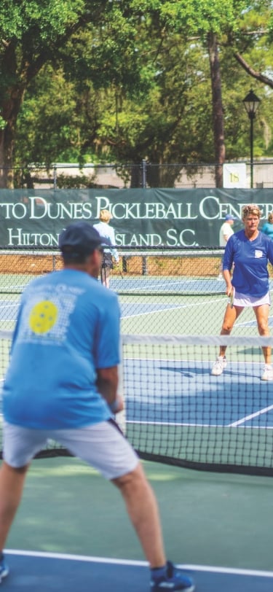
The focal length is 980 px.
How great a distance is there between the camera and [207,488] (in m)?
6.51

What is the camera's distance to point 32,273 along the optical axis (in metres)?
23.7

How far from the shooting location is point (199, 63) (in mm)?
47094

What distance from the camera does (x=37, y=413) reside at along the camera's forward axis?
4.11 meters

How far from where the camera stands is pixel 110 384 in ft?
14.1

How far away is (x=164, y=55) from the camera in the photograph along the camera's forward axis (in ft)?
144

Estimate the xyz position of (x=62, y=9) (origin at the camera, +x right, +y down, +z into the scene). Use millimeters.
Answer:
(-1992, -7685, 26172)

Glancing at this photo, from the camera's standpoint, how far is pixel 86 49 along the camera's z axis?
31.6 meters

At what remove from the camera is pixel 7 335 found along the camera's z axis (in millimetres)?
6609

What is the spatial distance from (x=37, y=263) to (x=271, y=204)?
19.2 ft

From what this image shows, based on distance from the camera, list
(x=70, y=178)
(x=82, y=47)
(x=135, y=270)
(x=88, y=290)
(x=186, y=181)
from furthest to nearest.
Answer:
(x=186, y=181)
(x=70, y=178)
(x=82, y=47)
(x=135, y=270)
(x=88, y=290)

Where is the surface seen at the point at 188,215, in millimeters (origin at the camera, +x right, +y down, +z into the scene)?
(1255, -1926, 23359)

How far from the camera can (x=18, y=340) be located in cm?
430

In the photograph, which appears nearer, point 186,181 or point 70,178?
point 70,178

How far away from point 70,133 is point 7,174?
16254 millimetres

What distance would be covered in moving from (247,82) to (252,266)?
42.9 m

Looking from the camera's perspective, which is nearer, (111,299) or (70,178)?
(111,299)

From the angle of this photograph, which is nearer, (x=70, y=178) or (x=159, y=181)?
(x=159, y=181)

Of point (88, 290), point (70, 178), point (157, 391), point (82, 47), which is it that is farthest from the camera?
point (70, 178)

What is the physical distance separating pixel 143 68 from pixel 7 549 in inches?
1078

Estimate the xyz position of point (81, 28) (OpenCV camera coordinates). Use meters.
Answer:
(-1.71, -8.29, 30.22)

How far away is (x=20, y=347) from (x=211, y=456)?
3.34 metres

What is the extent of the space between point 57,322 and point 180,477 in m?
2.93
